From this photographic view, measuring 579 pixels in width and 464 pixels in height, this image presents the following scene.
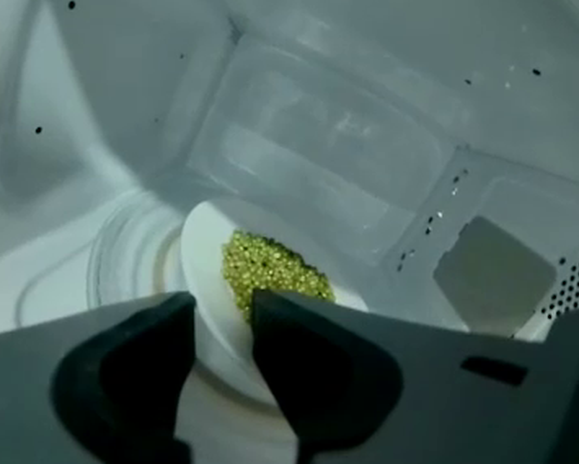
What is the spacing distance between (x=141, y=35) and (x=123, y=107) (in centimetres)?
4.7

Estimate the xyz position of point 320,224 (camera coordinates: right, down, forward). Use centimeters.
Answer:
(3.5, -0.8, 28.6)

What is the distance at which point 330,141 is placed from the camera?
241mm

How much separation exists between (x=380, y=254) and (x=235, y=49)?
0.275 metres

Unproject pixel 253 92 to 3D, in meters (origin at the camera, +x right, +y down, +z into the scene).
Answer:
(-0.030, -0.133, 0.210)

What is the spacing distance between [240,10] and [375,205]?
0.232 meters

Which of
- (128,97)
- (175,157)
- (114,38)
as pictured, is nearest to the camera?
(114,38)

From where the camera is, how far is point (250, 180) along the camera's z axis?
0.839 feet

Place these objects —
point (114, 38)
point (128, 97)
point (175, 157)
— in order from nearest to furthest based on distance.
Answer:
point (114, 38), point (128, 97), point (175, 157)

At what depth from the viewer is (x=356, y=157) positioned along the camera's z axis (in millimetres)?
250

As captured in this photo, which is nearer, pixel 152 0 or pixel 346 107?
pixel 152 0

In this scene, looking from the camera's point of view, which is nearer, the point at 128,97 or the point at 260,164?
the point at 128,97

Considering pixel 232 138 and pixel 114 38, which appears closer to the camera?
pixel 114 38

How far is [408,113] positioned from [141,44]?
0.240 metres

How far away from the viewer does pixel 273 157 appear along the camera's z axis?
0.247 m

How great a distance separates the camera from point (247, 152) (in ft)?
0.793

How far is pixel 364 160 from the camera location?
0.252m

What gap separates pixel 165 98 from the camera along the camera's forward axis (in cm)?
14.7

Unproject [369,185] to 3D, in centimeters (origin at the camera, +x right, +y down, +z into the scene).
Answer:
(8.7, -4.7, 26.6)

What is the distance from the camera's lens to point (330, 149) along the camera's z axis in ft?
0.804

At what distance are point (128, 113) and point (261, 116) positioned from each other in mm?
134

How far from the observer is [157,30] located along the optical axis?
0.097 m
